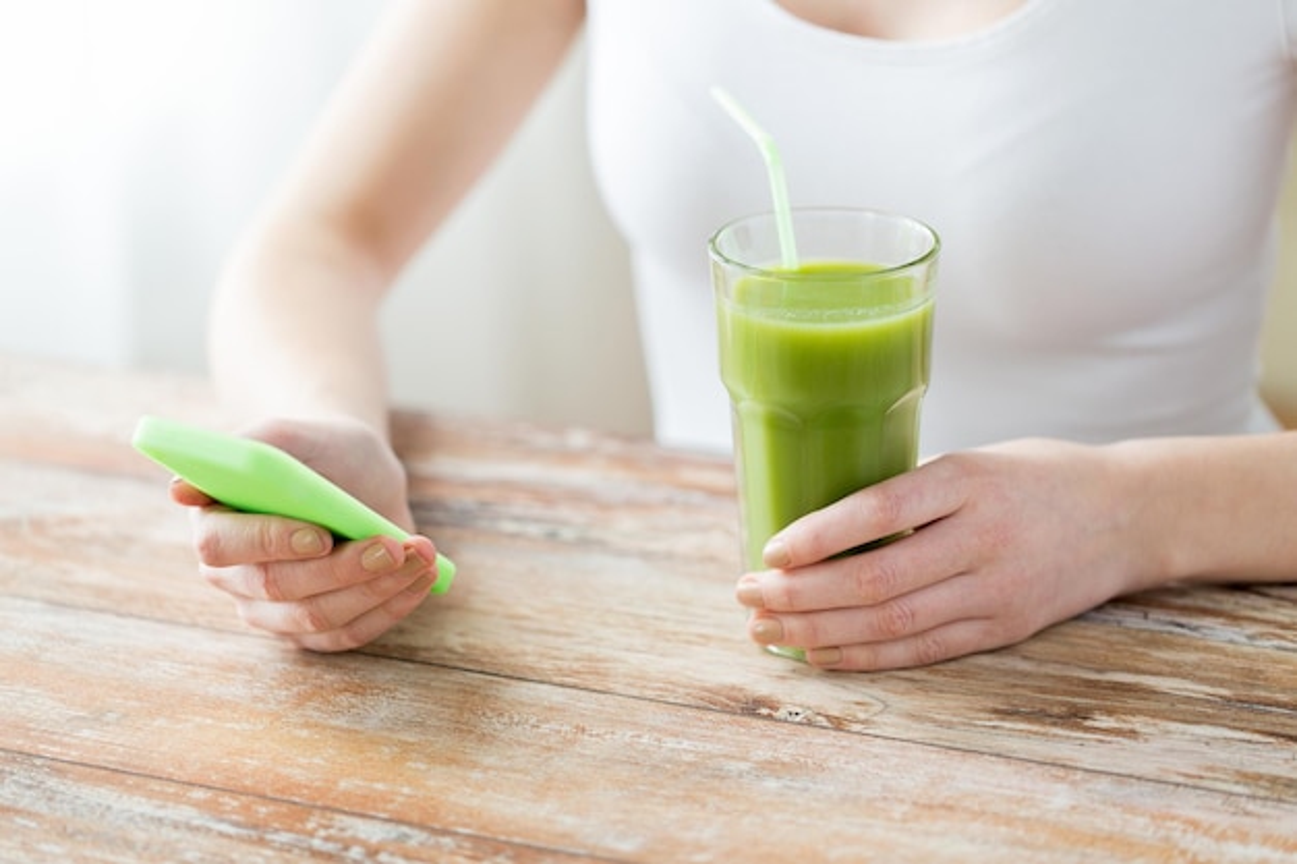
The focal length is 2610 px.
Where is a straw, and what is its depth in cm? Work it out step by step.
Pixel: (771, 170)
Edge pixels: (719, 88), (796, 268)
Apparent span = √((796 − 719)² + (268 − 88)²) = 196 px
Actual span ≈ 6.8 cm
Distance from the camera = focal length × actual span ÷ apparent span = 2610 × 6.8 ÷ 196 = 90.6 cm
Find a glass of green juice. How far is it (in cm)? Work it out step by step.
Pixel: (821, 357)
Edge pixels: (775, 651), (846, 208)
Apparent span = √((846 − 775)² + (651 − 208)²) = 449 px
Actual span ≈ 15.6 cm
Distance from the camera = focal length × actual span ÷ apparent span = 2610 × 15.6 ÷ 449 = 90.7 cm
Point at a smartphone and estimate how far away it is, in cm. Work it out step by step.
Pixel: (264, 483)
Edge pixels: (135, 425), (454, 566)
Apparent span = √((454 − 135)² + (566 − 425)²) = 349 px
Actual span ≈ 11.9 cm
Distance from the camera = focal length × actual span ÷ apparent span = 2610 × 11.9 ÷ 349 = 89.0 cm
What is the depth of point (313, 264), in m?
1.158
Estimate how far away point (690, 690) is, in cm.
91.8
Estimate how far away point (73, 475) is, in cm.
110.8
